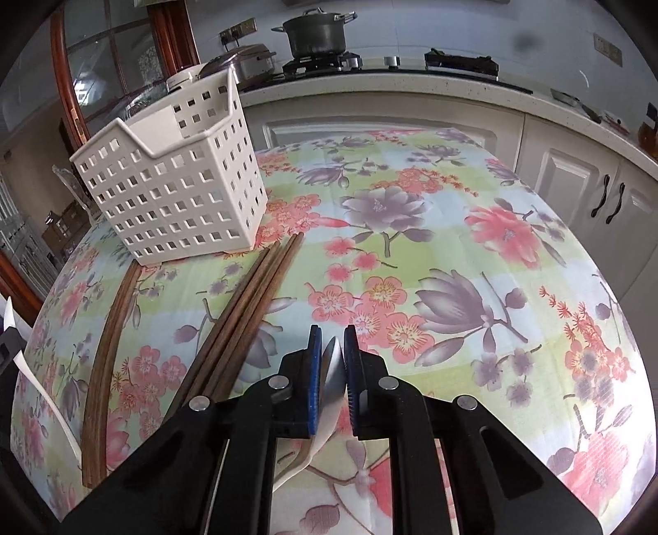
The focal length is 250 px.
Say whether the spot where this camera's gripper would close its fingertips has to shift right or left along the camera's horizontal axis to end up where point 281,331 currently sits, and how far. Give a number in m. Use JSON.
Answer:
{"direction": "left", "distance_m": 0.032}

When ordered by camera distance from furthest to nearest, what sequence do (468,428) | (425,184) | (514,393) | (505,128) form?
(505,128) > (425,184) > (514,393) > (468,428)

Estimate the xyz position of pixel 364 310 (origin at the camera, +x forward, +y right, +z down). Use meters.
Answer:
(0.156, 0.021, 0.024)

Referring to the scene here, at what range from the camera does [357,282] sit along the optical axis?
172 mm

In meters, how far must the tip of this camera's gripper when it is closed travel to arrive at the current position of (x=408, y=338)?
0.045

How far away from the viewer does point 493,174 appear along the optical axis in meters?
0.254

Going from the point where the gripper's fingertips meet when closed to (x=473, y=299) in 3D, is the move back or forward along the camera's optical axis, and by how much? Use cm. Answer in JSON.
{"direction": "forward", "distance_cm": 1.9}

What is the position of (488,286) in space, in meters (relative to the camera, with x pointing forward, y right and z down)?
(0.152, 0.109, 0.010)

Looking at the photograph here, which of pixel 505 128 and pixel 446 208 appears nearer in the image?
pixel 446 208

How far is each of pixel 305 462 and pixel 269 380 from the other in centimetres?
6.0

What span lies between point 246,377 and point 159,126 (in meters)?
0.214

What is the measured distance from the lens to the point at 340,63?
1.906 feet

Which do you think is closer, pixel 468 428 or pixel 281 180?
pixel 468 428

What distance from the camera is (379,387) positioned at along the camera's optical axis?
0.076 meters

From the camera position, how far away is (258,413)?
63 millimetres

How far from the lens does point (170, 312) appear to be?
17.6 cm

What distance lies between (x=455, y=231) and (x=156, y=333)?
0.846ft

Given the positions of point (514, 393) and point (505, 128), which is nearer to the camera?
point (514, 393)

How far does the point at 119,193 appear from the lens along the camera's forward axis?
0.496 ft

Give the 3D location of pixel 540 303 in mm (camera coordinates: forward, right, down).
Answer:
(133, 149, 22)

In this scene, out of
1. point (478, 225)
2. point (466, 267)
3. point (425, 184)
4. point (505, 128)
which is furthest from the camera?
point (505, 128)

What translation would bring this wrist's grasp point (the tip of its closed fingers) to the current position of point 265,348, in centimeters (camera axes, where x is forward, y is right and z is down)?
(1.8, -4.1, 1.0)

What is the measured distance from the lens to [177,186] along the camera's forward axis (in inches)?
6.11

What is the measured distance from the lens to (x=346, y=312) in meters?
0.157

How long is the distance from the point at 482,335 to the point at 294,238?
0.156 m

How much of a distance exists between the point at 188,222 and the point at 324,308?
5.16 inches

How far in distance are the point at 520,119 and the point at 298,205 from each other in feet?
1.666
